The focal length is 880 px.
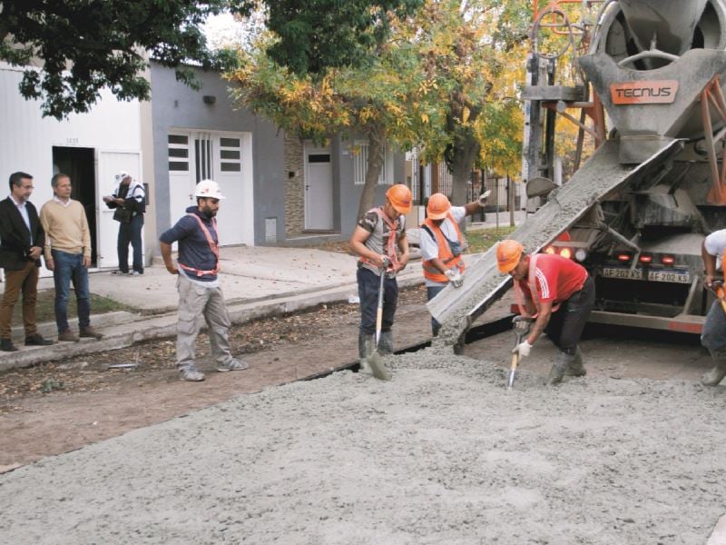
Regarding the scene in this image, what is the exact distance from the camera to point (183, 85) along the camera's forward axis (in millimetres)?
16125

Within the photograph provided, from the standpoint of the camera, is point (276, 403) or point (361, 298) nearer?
point (276, 403)

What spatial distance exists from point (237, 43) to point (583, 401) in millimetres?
11479

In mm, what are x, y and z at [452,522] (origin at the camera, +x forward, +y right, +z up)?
(4254, 430, -1204)

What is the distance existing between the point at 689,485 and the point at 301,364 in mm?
4375

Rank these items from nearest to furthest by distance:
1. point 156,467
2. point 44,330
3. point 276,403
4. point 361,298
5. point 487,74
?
point 156,467 → point 276,403 → point 361,298 → point 44,330 → point 487,74

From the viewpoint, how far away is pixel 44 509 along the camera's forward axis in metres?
4.64

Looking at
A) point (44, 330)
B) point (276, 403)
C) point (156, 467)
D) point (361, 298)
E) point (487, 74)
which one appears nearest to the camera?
point (156, 467)

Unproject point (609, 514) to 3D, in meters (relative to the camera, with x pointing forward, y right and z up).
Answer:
(4.38, 1.22, -1.20)

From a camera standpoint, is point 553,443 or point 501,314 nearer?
point 553,443

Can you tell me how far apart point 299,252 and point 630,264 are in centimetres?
967

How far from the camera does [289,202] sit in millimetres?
19906

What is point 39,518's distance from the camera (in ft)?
14.9

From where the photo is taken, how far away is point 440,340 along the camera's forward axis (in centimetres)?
785

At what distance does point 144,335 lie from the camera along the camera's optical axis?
32.3 feet

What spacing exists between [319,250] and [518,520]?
45.9 feet

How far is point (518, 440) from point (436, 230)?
10.6 feet

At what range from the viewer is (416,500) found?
4.53m

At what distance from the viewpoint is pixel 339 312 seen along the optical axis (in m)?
11.9

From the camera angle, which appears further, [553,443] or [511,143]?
[511,143]

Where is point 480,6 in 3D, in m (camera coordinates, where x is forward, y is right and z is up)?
(17.61, 2.34, 5.29)

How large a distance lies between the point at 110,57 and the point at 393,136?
23.3 feet

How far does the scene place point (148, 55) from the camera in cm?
1477
